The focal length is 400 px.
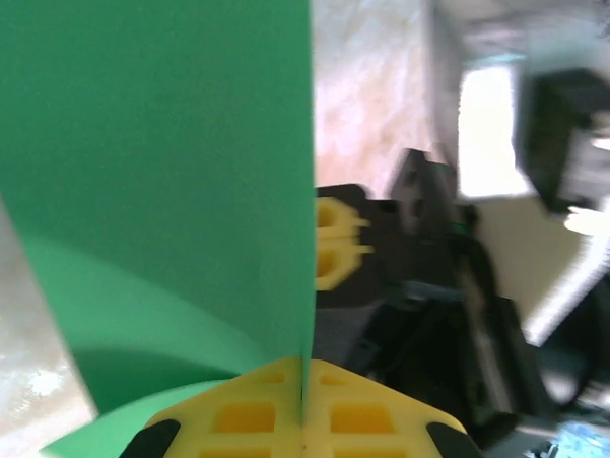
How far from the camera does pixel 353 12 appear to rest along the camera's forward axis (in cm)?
24.9

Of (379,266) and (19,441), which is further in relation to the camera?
(19,441)

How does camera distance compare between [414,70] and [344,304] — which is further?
[414,70]

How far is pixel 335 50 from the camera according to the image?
246 mm

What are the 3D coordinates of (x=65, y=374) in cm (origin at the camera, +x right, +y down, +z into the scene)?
(-10.7, 6.5, 17.5)

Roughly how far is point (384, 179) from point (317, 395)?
0.297 meters

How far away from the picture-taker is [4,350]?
0.152 m

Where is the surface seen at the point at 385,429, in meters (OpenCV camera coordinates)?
(0.014, 0.036, 0.070)

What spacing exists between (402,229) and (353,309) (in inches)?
1.31

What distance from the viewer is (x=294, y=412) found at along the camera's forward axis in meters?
0.067

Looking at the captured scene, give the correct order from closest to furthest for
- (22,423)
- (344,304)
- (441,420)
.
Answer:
(441,420) → (344,304) → (22,423)

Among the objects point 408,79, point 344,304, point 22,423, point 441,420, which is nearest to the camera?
point 441,420

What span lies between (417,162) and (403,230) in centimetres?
3.1

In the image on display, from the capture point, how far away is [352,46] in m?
0.259

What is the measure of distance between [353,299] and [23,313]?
0.134m

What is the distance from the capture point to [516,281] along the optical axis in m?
0.109

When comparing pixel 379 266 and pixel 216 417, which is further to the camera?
pixel 379 266

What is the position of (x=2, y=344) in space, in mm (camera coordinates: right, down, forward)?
(-117, 45, 151)

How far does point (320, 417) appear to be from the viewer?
0.215 feet

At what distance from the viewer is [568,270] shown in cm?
9.2

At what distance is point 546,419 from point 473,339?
0.024m

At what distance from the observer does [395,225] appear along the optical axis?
0.397 feet

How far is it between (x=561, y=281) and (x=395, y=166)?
0.900 feet
